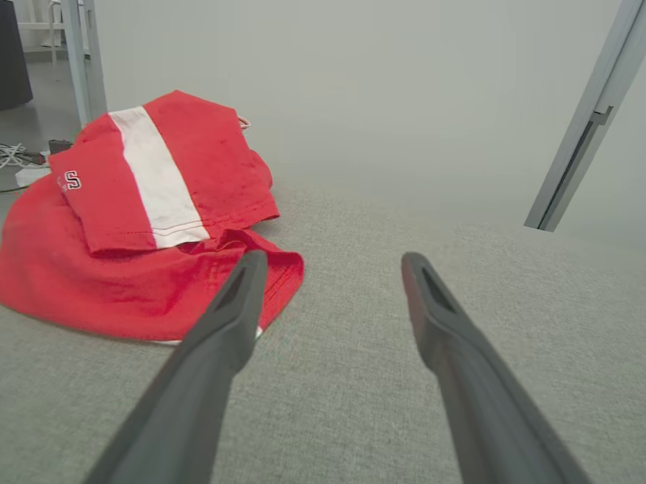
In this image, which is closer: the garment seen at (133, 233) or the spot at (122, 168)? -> garment seen at (133, 233)
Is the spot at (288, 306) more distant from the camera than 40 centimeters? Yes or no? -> no
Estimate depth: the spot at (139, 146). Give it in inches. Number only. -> 13.4
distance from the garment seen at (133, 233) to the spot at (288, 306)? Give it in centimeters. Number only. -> 12.7
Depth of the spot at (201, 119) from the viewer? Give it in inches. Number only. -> 13.8
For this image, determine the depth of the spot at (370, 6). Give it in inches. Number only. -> 24.5
